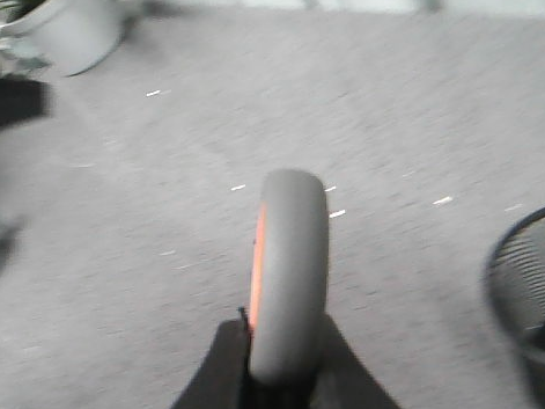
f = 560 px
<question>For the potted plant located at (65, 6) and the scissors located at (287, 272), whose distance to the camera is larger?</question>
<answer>The potted plant.</answer>
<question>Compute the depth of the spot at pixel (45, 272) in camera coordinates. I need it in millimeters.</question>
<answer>655 mm.</answer>
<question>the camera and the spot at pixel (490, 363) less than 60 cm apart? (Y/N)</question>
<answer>Y.</answer>
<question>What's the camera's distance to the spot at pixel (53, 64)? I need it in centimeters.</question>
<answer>104.6 cm.</answer>
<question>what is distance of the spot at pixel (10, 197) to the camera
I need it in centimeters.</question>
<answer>83.3 cm.</answer>
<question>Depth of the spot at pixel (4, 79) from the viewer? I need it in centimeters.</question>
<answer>22.9 cm.</answer>
